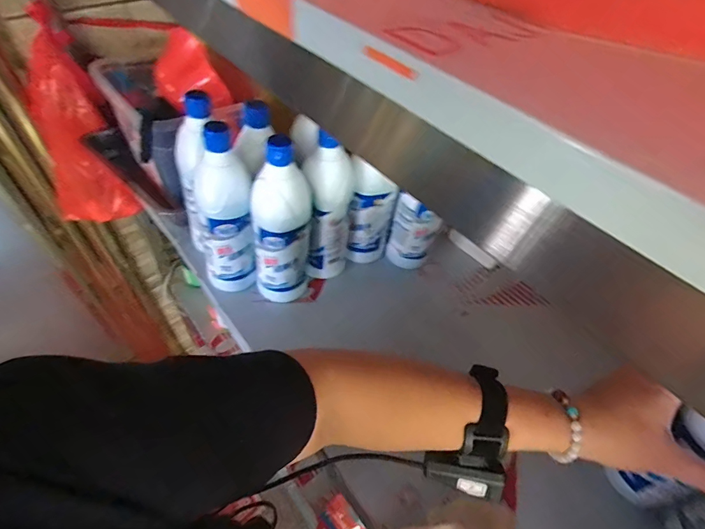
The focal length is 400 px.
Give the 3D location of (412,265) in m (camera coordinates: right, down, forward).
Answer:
(0.092, 0.001, 0.612)

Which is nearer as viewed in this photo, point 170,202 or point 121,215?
point 170,202

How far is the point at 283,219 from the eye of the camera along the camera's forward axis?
1.484 ft

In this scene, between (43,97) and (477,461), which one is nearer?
(477,461)

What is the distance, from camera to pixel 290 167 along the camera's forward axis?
0.426 metres

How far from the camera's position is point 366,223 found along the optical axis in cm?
55.5

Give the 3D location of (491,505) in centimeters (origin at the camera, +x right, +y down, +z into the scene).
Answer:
(13.3, 23.2, 38.2)

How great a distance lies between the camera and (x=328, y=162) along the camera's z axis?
1.495 ft

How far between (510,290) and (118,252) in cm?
99.1

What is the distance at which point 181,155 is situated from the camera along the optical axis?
1.640 ft

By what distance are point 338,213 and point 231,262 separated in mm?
151

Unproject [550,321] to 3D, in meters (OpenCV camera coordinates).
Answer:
(0.290, 0.084, 0.582)

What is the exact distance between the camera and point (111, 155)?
0.757 metres

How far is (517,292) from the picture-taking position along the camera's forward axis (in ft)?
1.967

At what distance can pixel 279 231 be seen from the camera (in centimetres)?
45.6

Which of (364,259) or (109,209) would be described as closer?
(364,259)

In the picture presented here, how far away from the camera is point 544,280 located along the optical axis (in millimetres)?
589

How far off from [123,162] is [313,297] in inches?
20.20

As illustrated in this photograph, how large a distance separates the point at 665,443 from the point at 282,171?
1.368 ft

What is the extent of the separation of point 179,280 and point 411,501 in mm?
866

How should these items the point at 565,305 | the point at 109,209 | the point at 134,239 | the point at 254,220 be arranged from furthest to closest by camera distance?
the point at 134,239, the point at 109,209, the point at 565,305, the point at 254,220

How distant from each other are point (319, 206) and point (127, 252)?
0.790 m

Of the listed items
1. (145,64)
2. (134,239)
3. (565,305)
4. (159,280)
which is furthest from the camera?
(159,280)
